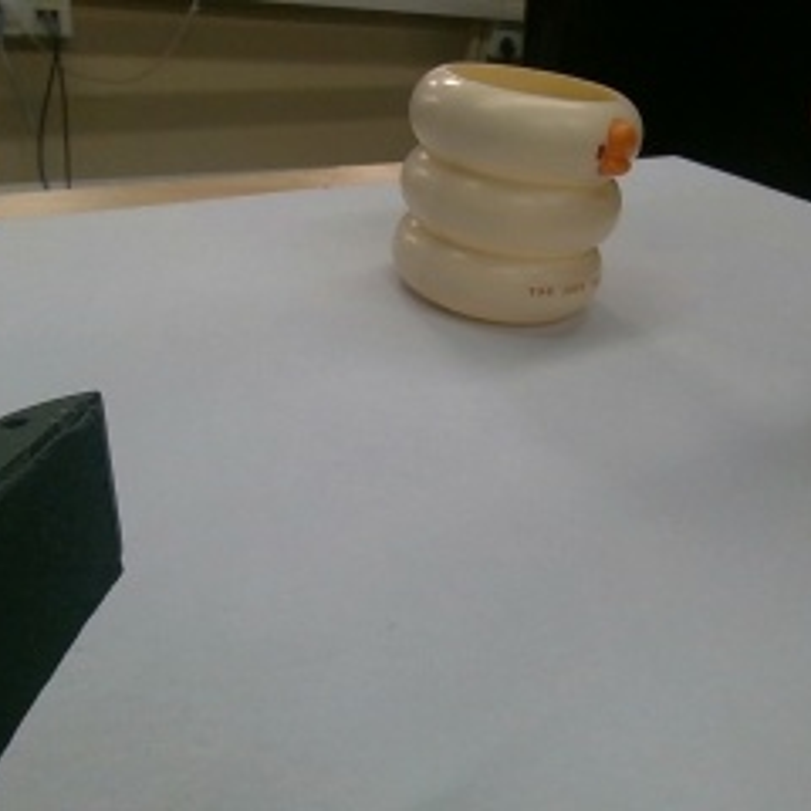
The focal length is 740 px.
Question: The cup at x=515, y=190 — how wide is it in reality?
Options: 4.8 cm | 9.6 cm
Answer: 9.6 cm

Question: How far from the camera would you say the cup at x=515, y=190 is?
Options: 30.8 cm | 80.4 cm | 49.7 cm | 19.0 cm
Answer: 30.8 cm

